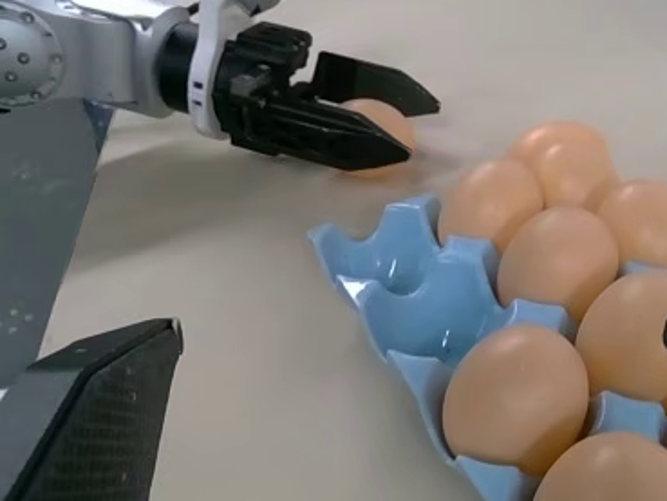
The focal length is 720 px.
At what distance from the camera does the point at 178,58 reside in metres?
0.385

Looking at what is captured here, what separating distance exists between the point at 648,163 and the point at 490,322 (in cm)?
20.6

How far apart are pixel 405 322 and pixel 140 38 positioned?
0.230 meters

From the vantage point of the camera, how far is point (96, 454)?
7.5 centimetres

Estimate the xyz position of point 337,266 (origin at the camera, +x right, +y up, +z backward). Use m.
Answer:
(0.002, -0.006, -0.277)

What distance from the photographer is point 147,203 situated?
1.278 ft

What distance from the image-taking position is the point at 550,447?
0.601 ft

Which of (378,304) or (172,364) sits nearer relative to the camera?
(172,364)

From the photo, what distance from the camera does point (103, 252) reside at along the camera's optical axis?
0.355 meters

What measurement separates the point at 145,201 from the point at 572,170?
0.224m

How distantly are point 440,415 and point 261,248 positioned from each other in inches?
6.64

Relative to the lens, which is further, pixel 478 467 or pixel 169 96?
pixel 169 96

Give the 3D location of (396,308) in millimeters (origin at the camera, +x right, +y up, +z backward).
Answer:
(22, -20, -247)

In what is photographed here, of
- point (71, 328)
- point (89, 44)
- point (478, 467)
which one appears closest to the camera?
point (478, 467)

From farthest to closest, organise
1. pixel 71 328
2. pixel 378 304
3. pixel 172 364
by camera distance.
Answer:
pixel 71 328 > pixel 378 304 > pixel 172 364

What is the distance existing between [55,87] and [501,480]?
31.7cm

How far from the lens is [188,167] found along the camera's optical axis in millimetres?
417

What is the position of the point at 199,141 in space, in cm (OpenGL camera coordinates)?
(-8.0, 6.5, -44.1)

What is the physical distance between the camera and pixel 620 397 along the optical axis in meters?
0.193

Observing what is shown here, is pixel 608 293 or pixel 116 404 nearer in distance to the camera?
pixel 116 404

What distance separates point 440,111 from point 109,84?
0.639 ft

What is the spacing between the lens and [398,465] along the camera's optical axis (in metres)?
0.245

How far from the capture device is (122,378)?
0.273 ft
